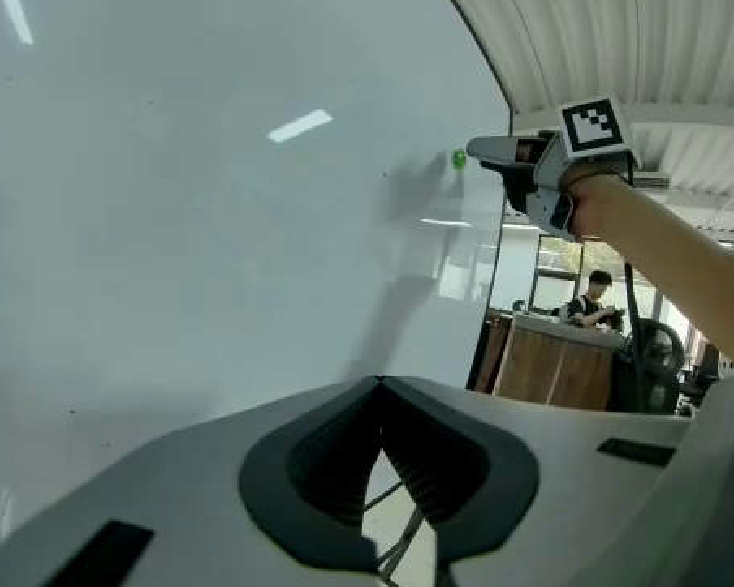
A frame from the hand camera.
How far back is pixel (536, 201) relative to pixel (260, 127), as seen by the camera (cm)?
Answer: approx. 9.1 cm
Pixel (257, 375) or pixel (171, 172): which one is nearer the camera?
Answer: pixel (171, 172)
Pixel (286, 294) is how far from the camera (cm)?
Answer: approx. 18.2 cm
